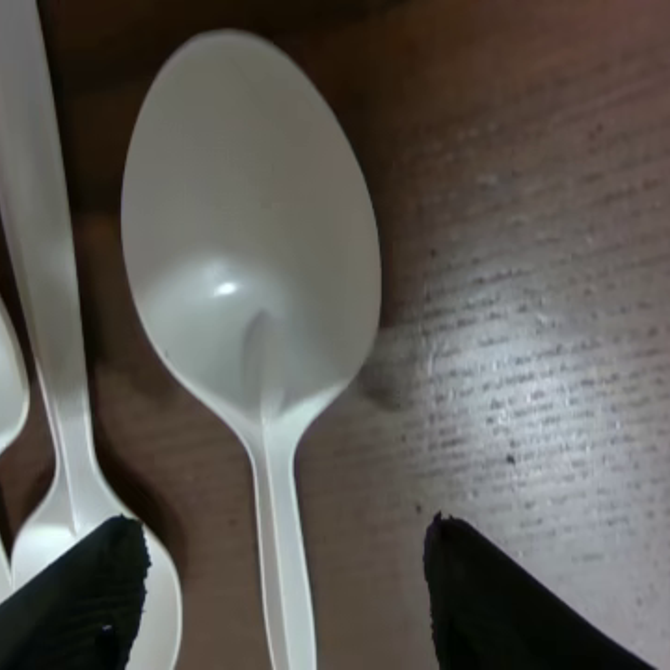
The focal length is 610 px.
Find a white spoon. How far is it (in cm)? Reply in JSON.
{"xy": [246, 207], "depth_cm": 8.7}
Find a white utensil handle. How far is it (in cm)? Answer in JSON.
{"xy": [280, 529], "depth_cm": 12.3}
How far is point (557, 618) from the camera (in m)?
0.062
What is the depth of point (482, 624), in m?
0.071
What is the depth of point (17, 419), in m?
0.109
